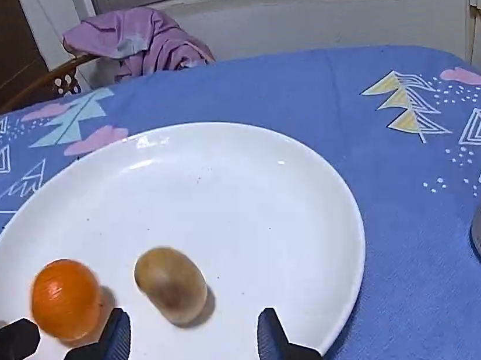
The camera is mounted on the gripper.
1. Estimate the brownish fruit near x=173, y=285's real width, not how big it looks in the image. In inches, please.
~1.2 inches.
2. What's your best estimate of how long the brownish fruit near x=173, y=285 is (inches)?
~1.8 inches.
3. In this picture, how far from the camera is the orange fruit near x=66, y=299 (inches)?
~7.2 inches.
